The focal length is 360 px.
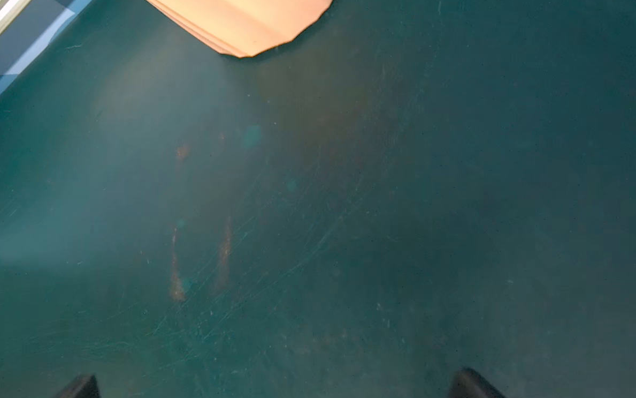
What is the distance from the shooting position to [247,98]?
286mm

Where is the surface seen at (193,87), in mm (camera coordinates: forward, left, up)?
(313, 114, 96)

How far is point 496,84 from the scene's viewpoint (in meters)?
0.224

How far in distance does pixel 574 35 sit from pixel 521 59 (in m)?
0.026

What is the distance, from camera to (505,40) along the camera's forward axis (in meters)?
0.229

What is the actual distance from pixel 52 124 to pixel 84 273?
196 millimetres

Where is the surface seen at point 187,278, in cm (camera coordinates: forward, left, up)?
(26.0, 9.9, -5.5)

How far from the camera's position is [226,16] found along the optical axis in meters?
0.239

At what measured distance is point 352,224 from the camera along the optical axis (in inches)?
9.06

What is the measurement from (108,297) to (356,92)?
249 millimetres

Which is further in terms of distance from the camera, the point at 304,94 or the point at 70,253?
the point at 70,253

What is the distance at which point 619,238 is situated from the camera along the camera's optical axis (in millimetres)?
188

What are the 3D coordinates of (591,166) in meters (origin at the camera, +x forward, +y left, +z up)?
(0.199, -0.131, 0.015)

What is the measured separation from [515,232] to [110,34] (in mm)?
434

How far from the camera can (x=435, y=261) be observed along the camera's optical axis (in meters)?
0.209

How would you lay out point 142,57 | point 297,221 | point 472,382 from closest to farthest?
point 472,382, point 297,221, point 142,57

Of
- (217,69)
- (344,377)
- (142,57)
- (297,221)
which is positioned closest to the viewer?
(344,377)

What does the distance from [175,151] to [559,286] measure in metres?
0.270

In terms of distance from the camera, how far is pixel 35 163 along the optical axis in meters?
0.371

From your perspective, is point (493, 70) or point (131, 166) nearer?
point (493, 70)

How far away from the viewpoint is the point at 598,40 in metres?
0.213

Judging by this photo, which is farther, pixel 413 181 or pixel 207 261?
pixel 207 261

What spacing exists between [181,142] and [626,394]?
30.1cm
